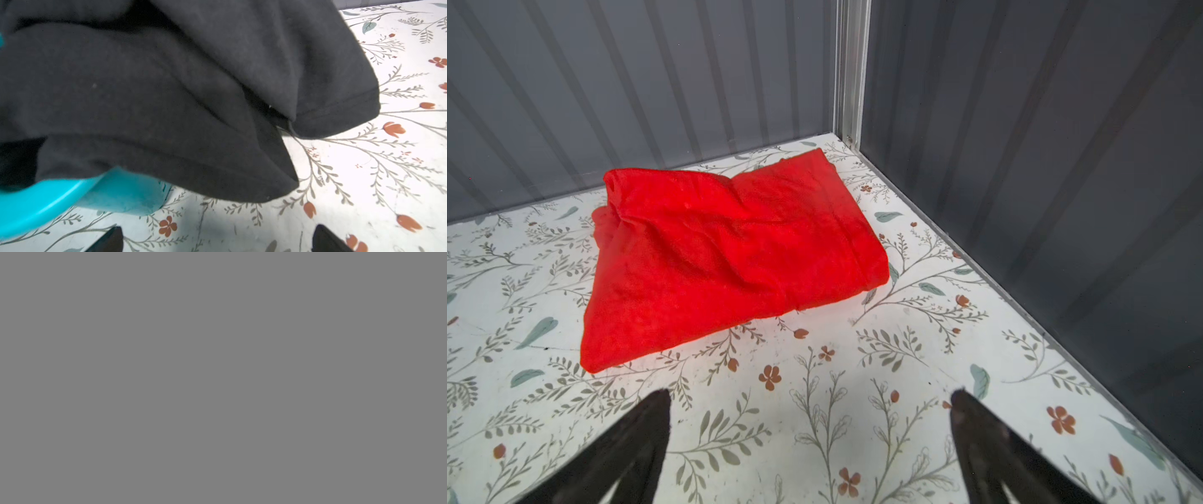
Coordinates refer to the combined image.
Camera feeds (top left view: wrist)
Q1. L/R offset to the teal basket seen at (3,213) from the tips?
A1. left by 6.3 cm

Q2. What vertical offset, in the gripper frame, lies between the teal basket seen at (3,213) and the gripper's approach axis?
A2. up by 4.1 cm

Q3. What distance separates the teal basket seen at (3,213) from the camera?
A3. about 5.7 cm

